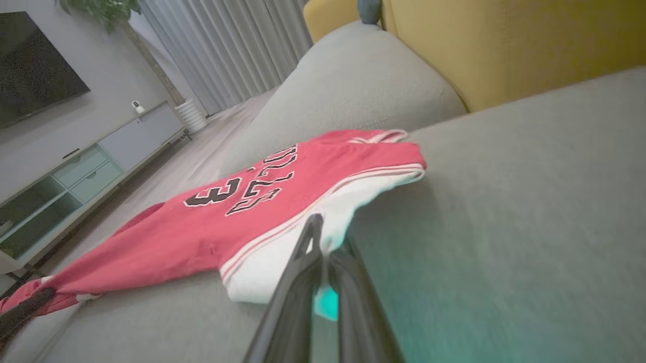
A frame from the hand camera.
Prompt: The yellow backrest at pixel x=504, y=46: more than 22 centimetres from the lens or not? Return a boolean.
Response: True

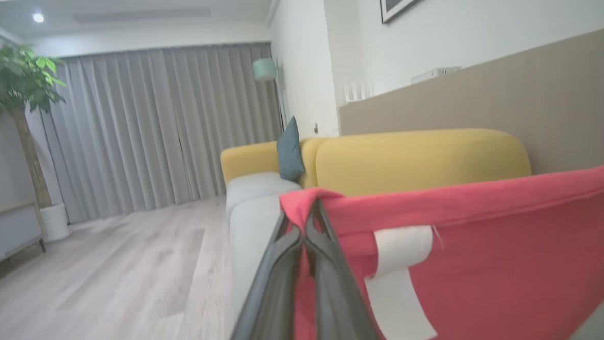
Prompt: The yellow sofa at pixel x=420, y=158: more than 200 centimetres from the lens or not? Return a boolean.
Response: False

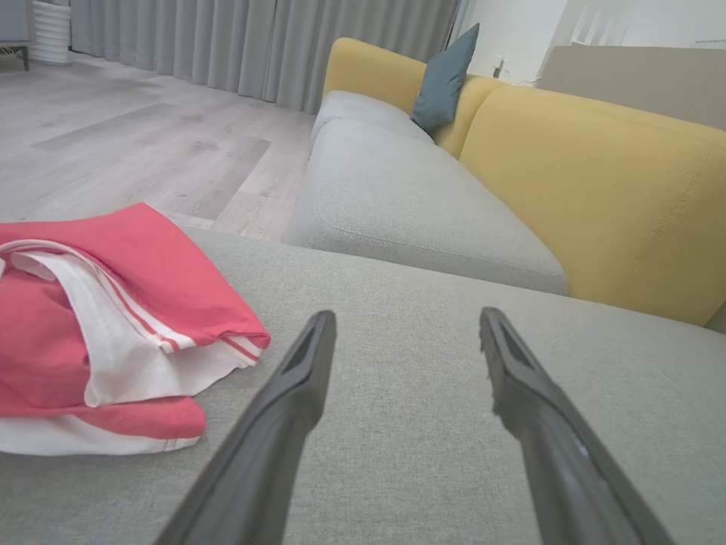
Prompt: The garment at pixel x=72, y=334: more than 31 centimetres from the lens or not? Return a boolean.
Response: False

